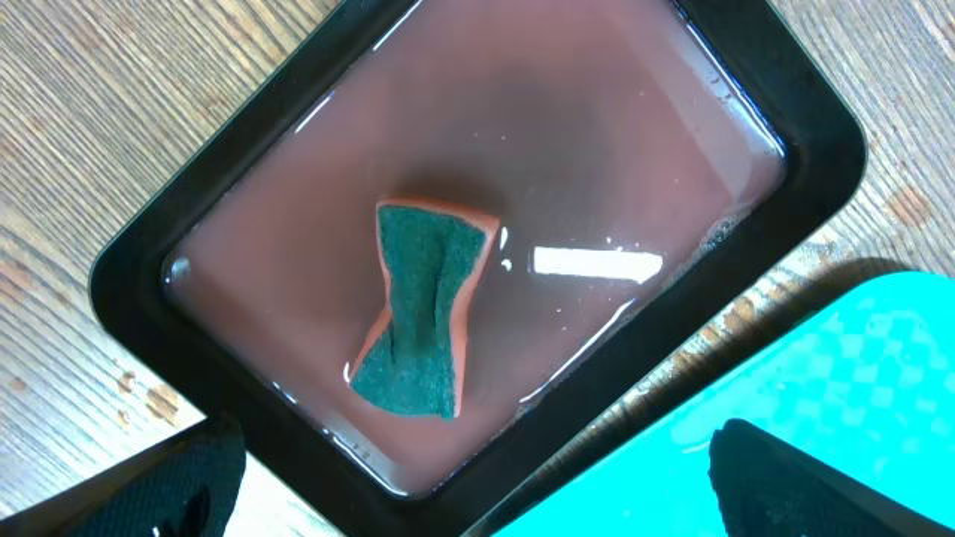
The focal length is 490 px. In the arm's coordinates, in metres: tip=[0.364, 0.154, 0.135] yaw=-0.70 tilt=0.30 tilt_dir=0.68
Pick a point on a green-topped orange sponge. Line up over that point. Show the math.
Green-topped orange sponge: pixel (426, 311)
Where the gripper would land: (462, 305)
Gap right in the image: about -0.016 m
Gap up in the image: about -0.001 m
Image right, in the arm's axes = (cos(yaw), sin(yaw)) = (cos(-0.70), sin(-0.70)) = (0.765, -0.644)
Image up, in the arm's axes = (-sin(yaw), cos(yaw)) = (0.644, 0.765)
Move = gap right * image right + gap up * image up = -0.016 * (0.765, -0.644) + (-0.001) * (0.644, 0.765) = (-0.013, 0.010) m
New position = tip + move = (0.364, 0.154) + (-0.013, 0.010) = (0.351, 0.164) m
Distance to move = sqrt((-0.013)^2 + 0.010^2) = 0.016 m
Lined up to begin with (within 0.02 m)? 0.016 < 0.02, so yes
